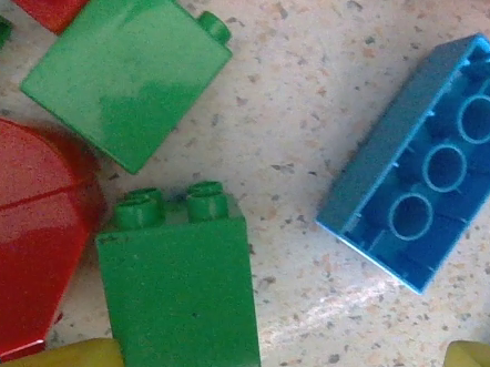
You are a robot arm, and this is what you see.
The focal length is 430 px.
Q1. In the camera's view, which way, left or right, should the blue lego @ (457, 125) be pushed to move it toward the gripper?
A1. Left

Q2. If this photo were cut into a left photo and a right photo, which one, left or right, would the green lego @ (122, 75) mostly be missing from?
A2. Right

Q3. Nudge the blue lego @ (457, 125) a little leftward in the picture: are the green lego @ (122, 75) and the blue lego @ (457, 125) then further apart or closer together?
A3. Closer together

